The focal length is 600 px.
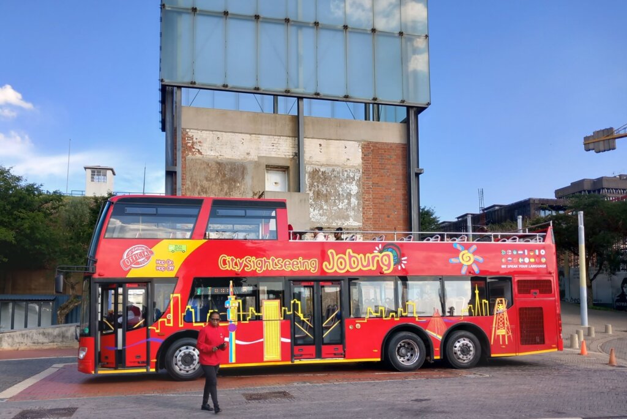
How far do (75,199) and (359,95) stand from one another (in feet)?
117

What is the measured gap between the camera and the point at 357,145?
23531 mm

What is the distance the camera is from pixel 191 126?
2183 cm

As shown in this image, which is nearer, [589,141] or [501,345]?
[501,345]

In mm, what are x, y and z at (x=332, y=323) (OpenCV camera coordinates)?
(449, 2666, 13969)

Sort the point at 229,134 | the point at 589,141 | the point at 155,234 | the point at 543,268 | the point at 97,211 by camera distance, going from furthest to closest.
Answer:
1. the point at 589,141
2. the point at 97,211
3. the point at 229,134
4. the point at 543,268
5. the point at 155,234

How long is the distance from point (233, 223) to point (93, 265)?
310 centimetres

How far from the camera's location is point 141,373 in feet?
46.0

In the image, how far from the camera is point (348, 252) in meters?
14.3

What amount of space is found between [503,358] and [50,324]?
81.4 ft

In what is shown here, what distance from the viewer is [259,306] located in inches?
535

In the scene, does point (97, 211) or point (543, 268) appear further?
point (97, 211)

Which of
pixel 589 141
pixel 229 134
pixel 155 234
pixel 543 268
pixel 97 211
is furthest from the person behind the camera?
pixel 589 141

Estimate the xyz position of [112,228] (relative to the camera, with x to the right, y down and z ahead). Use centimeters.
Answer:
(-430, 41, 1282)

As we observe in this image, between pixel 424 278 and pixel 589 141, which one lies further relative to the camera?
pixel 589 141

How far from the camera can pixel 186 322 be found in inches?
514

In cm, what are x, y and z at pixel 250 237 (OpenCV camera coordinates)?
(-144, 64, 1368)

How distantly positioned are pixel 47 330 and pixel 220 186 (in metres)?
9.29

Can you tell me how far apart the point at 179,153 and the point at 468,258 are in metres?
11.1

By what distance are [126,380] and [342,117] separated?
13821mm

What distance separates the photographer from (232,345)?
526 inches

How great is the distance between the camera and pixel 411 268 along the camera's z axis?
1455 cm

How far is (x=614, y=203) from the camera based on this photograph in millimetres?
42062
